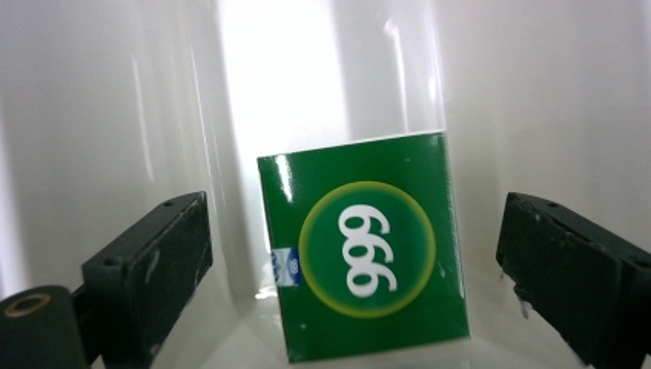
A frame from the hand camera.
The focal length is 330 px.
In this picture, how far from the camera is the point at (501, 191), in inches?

8.4 inches

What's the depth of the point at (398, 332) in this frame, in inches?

5.2 inches

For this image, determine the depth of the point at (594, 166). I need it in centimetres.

21.2 centimetres

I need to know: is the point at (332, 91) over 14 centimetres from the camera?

yes

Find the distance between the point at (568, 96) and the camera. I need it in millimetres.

209 millimetres

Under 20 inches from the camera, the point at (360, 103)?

yes

